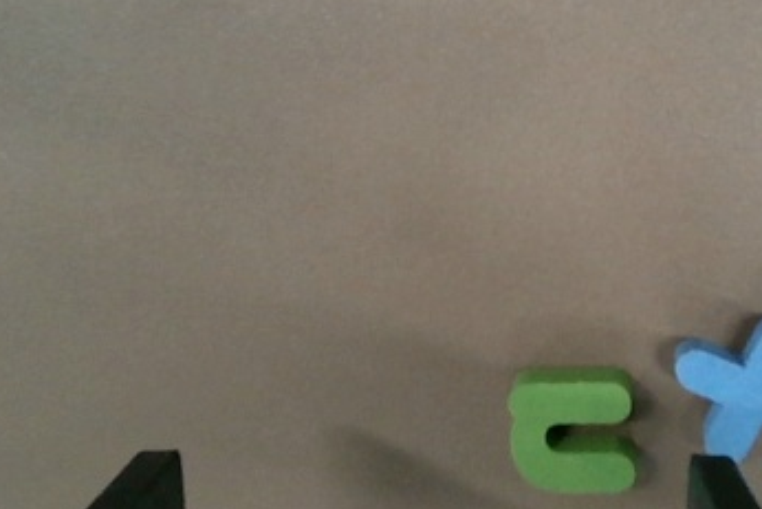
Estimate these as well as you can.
[request] Which way would a fan aimed from the blue cross near [752, 388] at the green u-shaped letter near [538, 455] push the air, left or right as seen by the camera?
[reply] left
[request] Should someone who says the blue cross near [752, 388] appears left of the gripper in the wrist camera view be corrected?
[reply] yes
